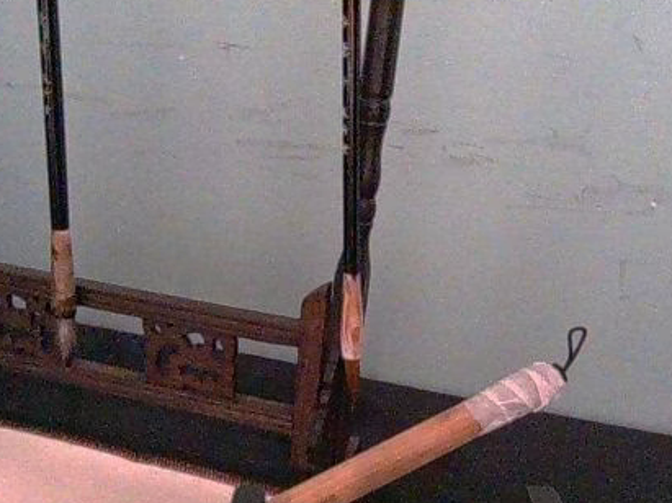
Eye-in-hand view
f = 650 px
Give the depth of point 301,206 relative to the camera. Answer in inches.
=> 17.8 in
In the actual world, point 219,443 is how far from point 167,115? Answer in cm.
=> 23.0 cm
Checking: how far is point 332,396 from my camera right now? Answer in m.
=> 0.280 m
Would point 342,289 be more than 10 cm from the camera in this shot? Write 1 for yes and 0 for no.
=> 1
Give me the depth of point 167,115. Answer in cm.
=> 46.0 cm
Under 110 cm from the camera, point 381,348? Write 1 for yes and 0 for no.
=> 1
